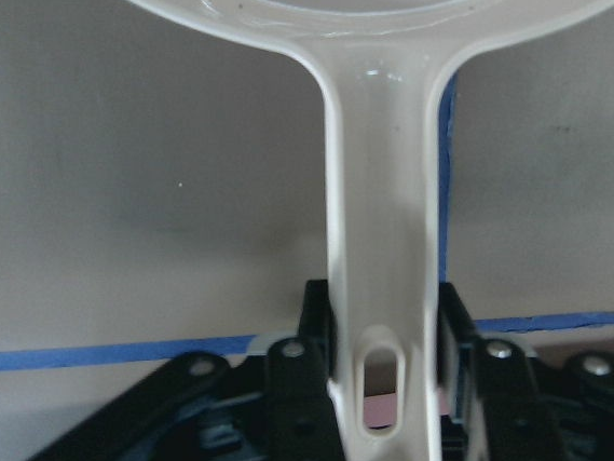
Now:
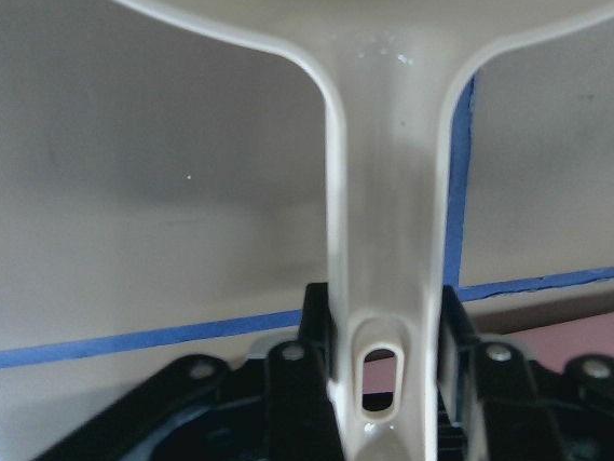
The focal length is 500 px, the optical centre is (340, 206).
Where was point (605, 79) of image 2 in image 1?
[579, 114]
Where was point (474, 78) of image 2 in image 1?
[450, 105]
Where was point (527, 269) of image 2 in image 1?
[514, 306]
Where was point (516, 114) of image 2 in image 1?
[493, 143]
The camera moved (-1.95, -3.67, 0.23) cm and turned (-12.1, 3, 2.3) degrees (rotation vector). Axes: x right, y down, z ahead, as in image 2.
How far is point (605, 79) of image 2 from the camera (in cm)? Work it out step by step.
In image 1: (579, 114)
Lens distortion: small
Corrected for the turn = (579, 114) rotated by (12.1, -3, -2.3) degrees = (556, -7)
Parallax in y = -7 - 79 = -86 px
Pixels from centre = -7 - 206 = -213 px
Depth = (focal length × move down - pixels from centre × move ahead) / parallax = (500 × (-3.67) - (-213) × 0.23) / (-86) = (-1835 - (-48.99)) / (-86) = -1786.01 / (-86) = 20.8 cm
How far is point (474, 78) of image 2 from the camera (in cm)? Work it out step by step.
In image 1: (450, 105)
Lens distortion: small
Corrected for the turn = (450, 105) rotated by (12.1, -3, -2.3) degrees = (423, -14)
Parallax in y = -14 - 78 = -92 px
Pixels from centre = -14 - 206 = -220 px
Depth = (focal length × move down - pixels from centre × move ahead) / parallax = (500 × (-3.67) - (-220) × 0.23) / (-92) = (-1835 - (-50.6)) / (-92) = -1784.4 / (-92) = 19.4 cm
